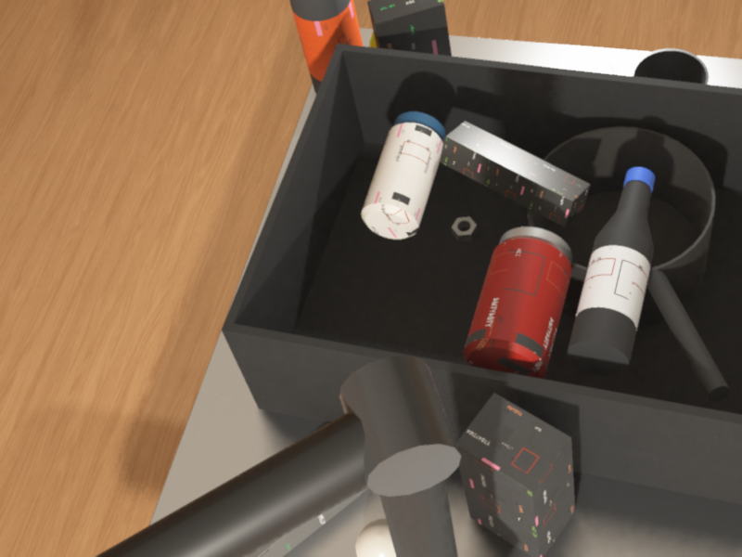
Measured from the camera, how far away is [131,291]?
7.988ft

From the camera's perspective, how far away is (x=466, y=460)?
3.973 ft

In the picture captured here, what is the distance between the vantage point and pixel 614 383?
54.89 inches

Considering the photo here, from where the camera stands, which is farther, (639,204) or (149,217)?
(149,217)

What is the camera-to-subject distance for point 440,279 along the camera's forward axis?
1.50 metres

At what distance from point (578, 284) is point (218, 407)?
1.396ft

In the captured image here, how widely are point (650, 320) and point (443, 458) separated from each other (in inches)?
26.49

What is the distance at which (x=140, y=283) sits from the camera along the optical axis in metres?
2.44

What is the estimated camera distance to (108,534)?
216.0 centimetres

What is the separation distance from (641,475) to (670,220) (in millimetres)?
334

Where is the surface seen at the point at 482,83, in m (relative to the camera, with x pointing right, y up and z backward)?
(0.128, 0.224, -1.479)

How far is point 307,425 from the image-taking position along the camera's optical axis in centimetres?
142.6

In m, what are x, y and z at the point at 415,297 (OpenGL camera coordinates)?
(0.051, -0.022, -1.495)

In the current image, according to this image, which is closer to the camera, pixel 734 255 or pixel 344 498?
pixel 344 498

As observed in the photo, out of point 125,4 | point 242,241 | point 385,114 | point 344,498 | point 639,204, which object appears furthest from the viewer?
point 125,4

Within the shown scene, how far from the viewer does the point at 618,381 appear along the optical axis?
1.40m

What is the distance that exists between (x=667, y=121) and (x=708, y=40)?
1209 millimetres
